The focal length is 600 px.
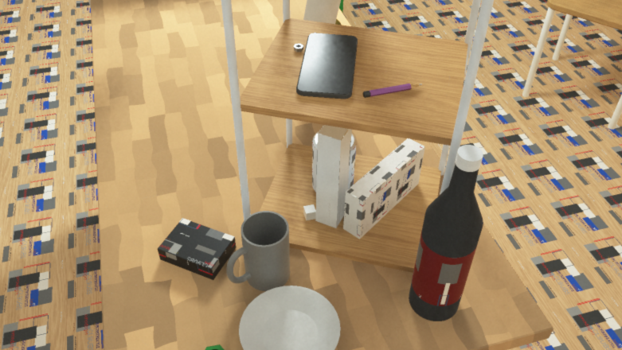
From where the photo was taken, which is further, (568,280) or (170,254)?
(568,280)

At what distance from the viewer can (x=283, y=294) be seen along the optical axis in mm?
904

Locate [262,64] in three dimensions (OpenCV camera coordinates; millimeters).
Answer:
(-72, -164, 881)

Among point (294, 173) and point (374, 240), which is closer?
point (374, 240)

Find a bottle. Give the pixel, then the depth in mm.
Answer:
(447, 242), 768 mm

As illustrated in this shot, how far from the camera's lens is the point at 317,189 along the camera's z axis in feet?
3.17

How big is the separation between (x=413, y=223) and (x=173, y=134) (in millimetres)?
518

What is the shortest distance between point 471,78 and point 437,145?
1.77m

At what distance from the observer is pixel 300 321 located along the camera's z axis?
88.3 cm

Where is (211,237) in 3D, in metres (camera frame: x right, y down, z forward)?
(-0.161, 0.101, 0.967)

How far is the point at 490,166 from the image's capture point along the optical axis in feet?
7.64

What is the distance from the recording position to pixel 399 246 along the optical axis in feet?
3.21

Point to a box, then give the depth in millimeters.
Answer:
(382, 188), 963 millimeters

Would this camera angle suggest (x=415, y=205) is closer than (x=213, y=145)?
Yes

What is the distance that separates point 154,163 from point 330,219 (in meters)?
0.37

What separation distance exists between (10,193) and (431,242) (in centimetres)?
190.0

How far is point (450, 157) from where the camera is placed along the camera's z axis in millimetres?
772

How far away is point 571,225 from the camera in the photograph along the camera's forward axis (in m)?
2.11

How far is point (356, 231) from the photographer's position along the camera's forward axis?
0.98 meters
